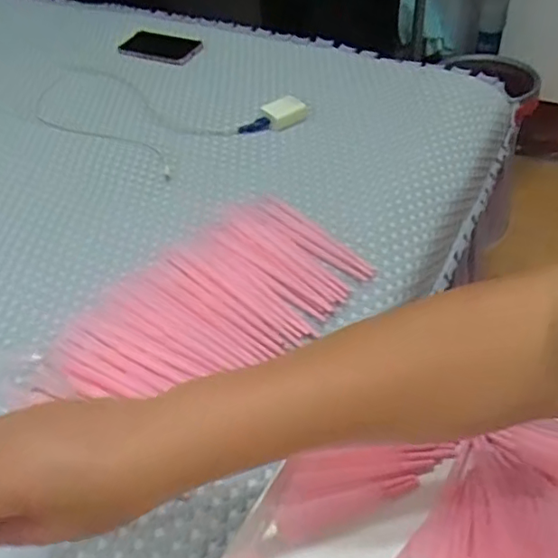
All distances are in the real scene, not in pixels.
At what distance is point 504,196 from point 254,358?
1.116 meters

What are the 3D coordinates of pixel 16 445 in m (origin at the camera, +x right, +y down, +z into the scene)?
(-0.130, 0.082, 0.279)

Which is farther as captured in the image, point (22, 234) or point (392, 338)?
point (22, 234)

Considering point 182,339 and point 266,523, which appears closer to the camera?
point 266,523

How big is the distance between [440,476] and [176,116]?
0.655 m

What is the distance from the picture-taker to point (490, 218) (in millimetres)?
1387

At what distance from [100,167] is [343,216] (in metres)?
0.354

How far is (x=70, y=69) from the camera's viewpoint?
39.00 inches

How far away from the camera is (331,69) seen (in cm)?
96.1

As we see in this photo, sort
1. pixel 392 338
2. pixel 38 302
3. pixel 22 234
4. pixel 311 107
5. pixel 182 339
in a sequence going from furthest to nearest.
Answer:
pixel 311 107, pixel 22 234, pixel 38 302, pixel 182 339, pixel 392 338

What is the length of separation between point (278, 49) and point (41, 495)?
2.980 ft

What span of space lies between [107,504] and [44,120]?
2.481 feet

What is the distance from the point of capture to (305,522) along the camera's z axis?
1.338ft

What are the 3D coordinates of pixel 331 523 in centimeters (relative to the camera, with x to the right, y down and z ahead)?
(3.8, 17.6, 40.6)

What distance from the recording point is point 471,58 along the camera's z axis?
1.455m

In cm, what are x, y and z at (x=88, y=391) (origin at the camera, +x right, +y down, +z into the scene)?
(-16.5, 9.7, 48.6)

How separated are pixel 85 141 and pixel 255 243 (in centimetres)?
36.1

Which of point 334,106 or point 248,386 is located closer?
point 248,386

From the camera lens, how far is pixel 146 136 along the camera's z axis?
2.724 feet

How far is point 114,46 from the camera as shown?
1.062m

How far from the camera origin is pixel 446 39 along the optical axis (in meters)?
1.525

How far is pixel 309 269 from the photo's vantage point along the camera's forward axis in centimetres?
60.7

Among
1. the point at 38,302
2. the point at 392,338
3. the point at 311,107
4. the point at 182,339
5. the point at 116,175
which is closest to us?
the point at 392,338
